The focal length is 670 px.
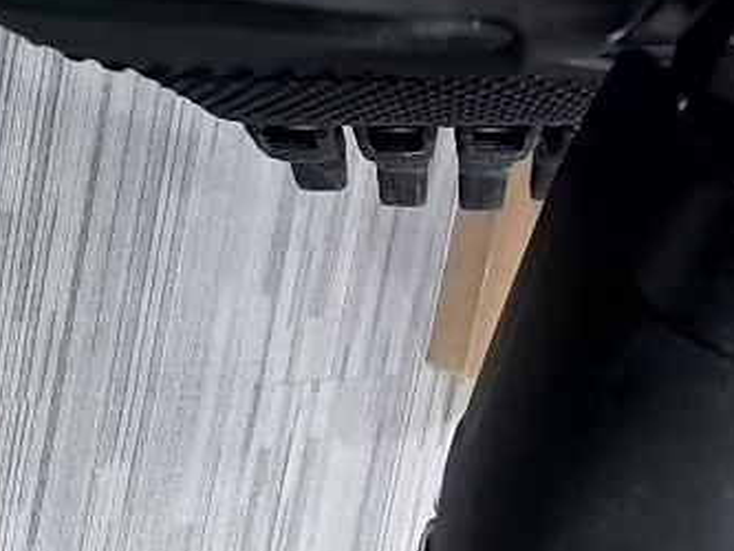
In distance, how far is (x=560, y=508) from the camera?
63 mm

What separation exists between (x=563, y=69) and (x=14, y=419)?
0.814 meters

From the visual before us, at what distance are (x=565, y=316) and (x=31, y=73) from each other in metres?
0.724

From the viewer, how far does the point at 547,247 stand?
62mm

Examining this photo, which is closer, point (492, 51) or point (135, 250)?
point (492, 51)

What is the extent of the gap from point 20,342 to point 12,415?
0.078 meters

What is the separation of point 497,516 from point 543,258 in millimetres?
27

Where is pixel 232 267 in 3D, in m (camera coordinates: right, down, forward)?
(-0.173, -0.012, 0.919)

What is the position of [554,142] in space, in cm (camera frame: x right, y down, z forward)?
(3.9, -2.8, 13.6)

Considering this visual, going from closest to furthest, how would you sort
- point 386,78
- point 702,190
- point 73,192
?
point 702,190
point 386,78
point 73,192

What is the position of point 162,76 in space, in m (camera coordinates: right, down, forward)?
(-0.024, -0.024, 0.082)

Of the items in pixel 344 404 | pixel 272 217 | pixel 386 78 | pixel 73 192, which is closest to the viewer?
pixel 386 78

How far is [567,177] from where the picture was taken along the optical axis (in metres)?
0.061

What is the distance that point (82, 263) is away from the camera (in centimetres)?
76.8

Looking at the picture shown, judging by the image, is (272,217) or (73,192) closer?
(73,192)

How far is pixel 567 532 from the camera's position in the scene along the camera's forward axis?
63 mm

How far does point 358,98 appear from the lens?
0.304 feet

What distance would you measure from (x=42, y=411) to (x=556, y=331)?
2.692 ft

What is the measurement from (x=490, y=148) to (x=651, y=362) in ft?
0.299

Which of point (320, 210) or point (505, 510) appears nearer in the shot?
point (505, 510)

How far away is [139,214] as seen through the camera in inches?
31.49

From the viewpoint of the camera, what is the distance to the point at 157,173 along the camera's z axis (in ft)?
2.620

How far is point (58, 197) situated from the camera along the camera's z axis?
0.728 meters
